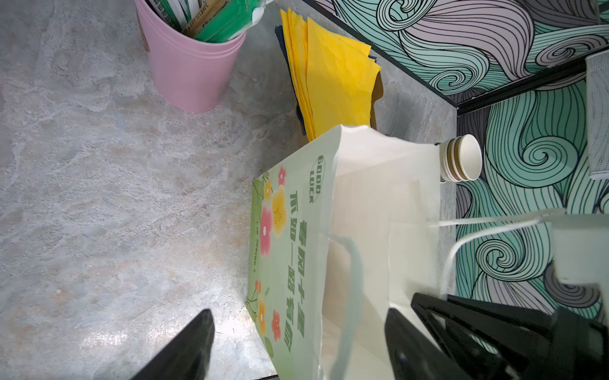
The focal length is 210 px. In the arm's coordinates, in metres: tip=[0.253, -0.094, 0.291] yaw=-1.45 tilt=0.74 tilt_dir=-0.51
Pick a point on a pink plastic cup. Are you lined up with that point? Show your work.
Pink plastic cup: at (191, 65)
Where the gripper would land if lowered vertically: (212, 248)
Error right in the picture ≈ -0.045 m
Error up in the picture ≈ 0.201 m
Picture right, in the arm's axes = (cos(yaw), sin(yaw)) = (cos(-1.45), sin(-1.45)) = (0.121, -0.993)
Picture up, in the arm's axes = (-sin(yaw), cos(yaw)) = (0.993, 0.121)
Move = error right · picture right + error up · picture up = -0.045 · (0.121, -0.993) + 0.201 · (0.993, 0.121) = (0.194, 0.069) m
New position = tip + move = (0.253, -0.094) + (0.194, 0.069) = (0.447, -0.025) m
Distance to move = √(0.194² + 0.069²) = 0.206 m
Lined up (within 0.02 m)? 0.206 ≥ 0.02, so no
